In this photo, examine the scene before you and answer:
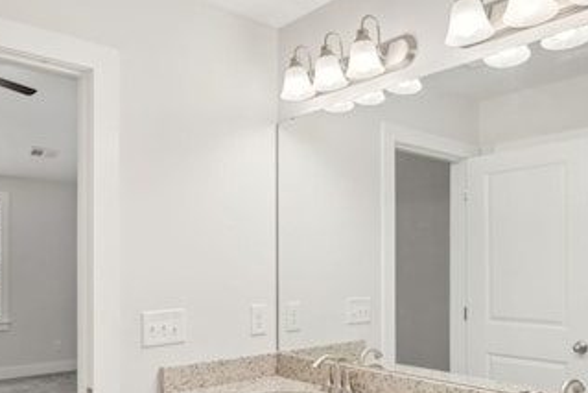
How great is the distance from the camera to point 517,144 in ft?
5.44

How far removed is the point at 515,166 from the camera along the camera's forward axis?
1652mm

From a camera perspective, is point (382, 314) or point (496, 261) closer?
point (496, 261)

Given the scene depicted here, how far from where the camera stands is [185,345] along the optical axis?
6.70 feet

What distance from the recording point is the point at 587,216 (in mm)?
1486

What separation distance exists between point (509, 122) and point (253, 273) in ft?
3.73

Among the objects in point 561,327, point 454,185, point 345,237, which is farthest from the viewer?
point 345,237

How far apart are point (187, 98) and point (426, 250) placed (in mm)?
1060

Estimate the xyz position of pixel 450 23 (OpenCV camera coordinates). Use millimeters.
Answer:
(463, -501, 1700)

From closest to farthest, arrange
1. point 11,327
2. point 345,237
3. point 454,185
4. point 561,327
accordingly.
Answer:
point 561,327
point 454,185
point 345,237
point 11,327

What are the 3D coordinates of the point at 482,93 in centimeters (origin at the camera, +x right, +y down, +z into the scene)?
(58, -31, 175)

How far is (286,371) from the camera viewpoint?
224 cm

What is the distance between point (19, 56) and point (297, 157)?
1.08 metres

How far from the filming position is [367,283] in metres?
2.11

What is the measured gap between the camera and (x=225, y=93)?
2.29 meters

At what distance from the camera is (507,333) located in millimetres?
1639

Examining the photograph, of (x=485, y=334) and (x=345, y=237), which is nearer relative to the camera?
(x=485, y=334)

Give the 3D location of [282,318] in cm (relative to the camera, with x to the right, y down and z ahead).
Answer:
(-5, 52, 230)

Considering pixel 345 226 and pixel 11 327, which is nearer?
pixel 345 226

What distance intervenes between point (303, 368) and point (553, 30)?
146cm

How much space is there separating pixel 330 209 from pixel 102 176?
0.89 metres

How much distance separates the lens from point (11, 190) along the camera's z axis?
6.53m

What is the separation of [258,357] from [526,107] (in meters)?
1.36
